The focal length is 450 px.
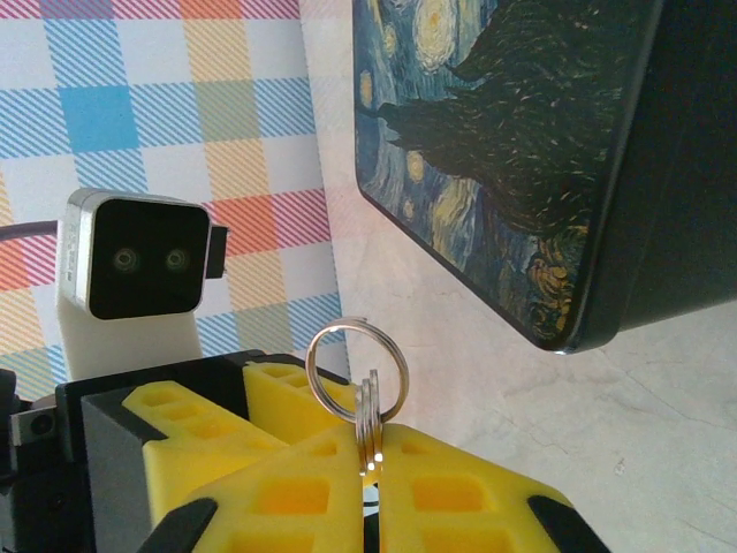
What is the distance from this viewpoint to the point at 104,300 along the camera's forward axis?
5.80 inches

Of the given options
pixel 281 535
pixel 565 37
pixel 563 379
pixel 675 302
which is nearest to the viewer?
pixel 281 535

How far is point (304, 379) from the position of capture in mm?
160

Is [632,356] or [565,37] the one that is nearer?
[565,37]

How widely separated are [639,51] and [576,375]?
19.2 centimetres

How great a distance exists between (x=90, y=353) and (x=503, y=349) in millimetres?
241

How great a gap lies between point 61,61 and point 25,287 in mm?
311

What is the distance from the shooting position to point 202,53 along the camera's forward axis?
0.664 m

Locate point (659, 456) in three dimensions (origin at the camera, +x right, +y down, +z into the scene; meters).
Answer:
(0.133, 0.080, 0.201)

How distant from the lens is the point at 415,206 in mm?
197

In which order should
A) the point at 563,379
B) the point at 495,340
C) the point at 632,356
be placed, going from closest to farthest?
the point at 632,356 → the point at 563,379 → the point at 495,340

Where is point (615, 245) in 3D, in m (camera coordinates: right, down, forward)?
(0.060, -0.008, 0.106)

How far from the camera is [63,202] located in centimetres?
62.6

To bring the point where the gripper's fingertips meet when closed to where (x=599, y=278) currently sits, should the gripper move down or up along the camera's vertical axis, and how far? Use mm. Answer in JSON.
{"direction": "up", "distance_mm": 35}

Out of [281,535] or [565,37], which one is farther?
[565,37]

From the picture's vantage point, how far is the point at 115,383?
0.147 m

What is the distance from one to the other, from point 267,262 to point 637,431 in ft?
1.963

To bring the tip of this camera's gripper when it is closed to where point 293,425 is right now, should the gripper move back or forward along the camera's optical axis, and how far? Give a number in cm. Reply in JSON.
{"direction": "forward", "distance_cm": 5.3}

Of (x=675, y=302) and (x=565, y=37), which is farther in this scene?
(x=675, y=302)

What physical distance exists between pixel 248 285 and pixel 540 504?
0.694 meters

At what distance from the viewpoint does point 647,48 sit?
0.087 metres

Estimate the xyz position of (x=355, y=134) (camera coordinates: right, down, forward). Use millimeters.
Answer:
(-4, -80, 251)

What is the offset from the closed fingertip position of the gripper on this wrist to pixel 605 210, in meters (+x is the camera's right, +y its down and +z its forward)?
(0.054, -0.051, 0.010)

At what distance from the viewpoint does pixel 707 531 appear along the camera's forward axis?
0.609 ft

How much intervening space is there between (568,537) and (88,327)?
0.159 m

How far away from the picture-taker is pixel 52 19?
1.970ft

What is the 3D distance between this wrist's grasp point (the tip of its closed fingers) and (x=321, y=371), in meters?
0.078
